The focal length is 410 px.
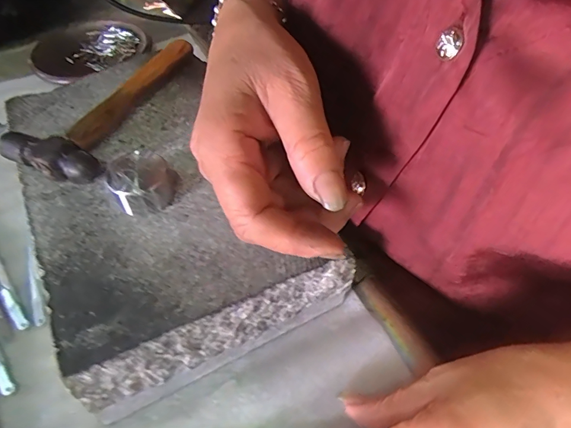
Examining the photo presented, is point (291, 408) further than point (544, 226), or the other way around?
point (291, 408)

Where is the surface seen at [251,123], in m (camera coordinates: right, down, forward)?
(-0.015, -0.039, 0.179)

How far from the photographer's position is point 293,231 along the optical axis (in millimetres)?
173

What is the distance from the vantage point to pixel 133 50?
0.439 metres

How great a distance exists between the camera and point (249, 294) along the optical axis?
0.210 metres

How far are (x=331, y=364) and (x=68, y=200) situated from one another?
18.3 cm

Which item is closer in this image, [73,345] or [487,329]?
[73,345]

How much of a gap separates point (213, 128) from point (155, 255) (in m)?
0.086

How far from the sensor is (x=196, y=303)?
0.679 feet

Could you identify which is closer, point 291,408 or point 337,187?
point 337,187

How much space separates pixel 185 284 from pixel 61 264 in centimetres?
6.8

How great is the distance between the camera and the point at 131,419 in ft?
0.748

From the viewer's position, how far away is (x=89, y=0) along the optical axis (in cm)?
55.8

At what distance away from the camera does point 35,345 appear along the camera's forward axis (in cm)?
25.3

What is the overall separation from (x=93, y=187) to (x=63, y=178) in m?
0.018

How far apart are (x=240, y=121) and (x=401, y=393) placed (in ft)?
0.500

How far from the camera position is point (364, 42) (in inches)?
7.95

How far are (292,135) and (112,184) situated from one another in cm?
11.6

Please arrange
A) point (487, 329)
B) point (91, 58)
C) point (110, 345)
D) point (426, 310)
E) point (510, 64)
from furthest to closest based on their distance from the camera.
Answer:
1. point (91, 58)
2. point (426, 310)
3. point (487, 329)
4. point (110, 345)
5. point (510, 64)

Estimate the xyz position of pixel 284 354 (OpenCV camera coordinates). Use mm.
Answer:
(0, 84, 247)

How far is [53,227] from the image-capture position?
0.781 feet

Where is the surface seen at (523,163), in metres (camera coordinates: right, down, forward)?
(0.098, -0.021, 0.167)

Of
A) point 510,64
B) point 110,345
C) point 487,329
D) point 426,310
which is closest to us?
point 510,64
